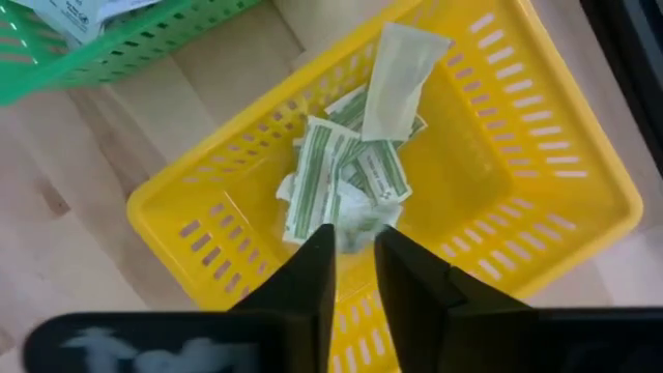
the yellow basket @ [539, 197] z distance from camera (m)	0.154
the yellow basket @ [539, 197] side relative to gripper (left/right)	right
